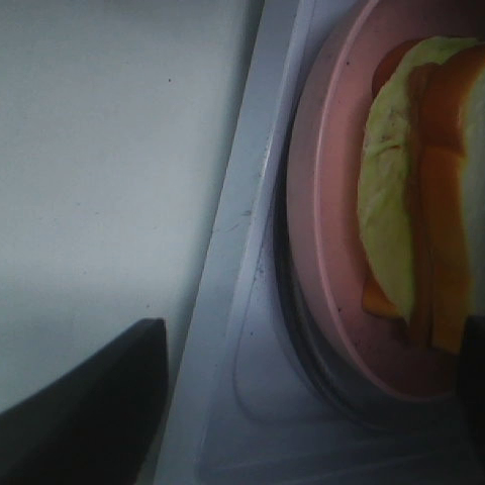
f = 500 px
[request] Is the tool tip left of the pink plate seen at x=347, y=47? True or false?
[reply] True.
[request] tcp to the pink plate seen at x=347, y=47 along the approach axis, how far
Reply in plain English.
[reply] The axial distance from the jaws to the pink plate seen at x=347, y=47 is 8.3 cm.
